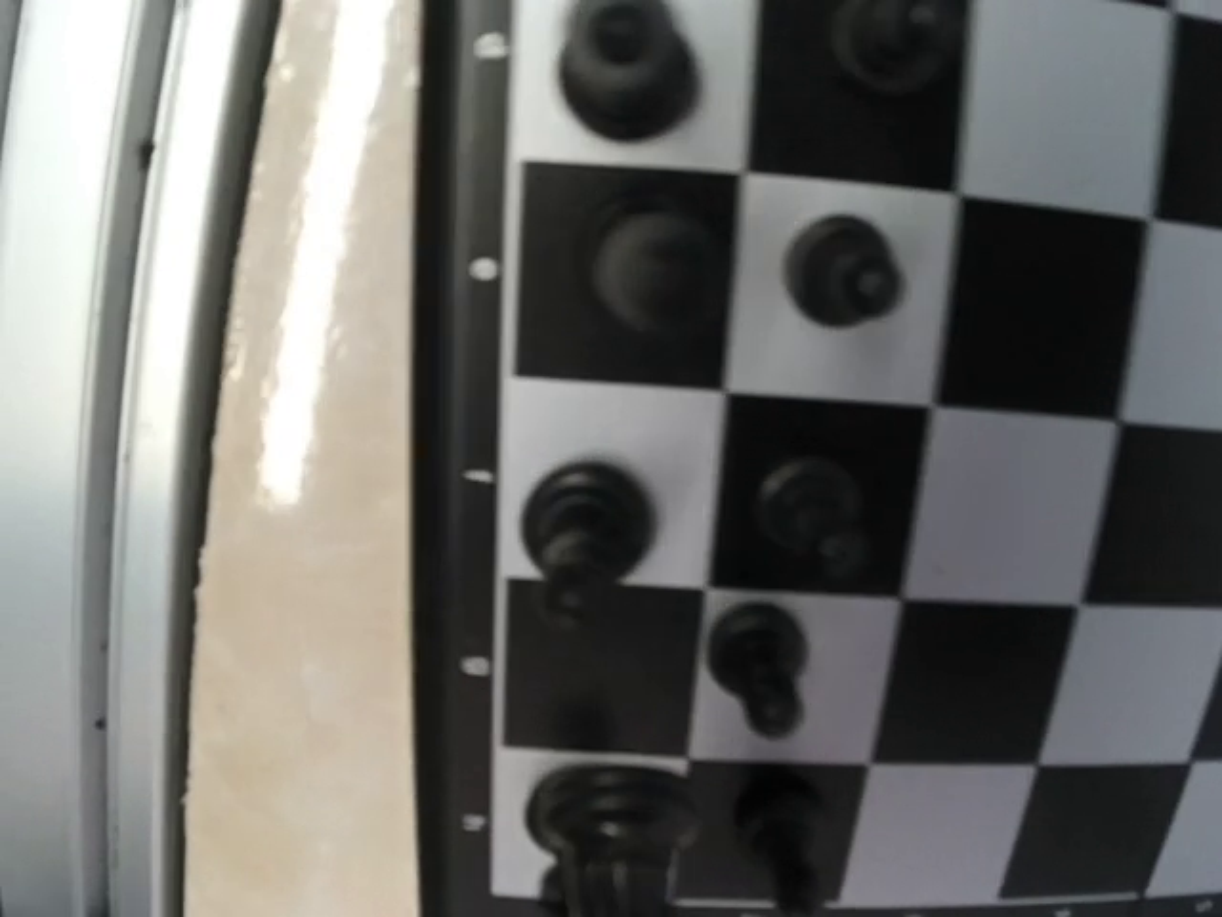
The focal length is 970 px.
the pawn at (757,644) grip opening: 1.4 cm
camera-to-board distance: 16.0 cm
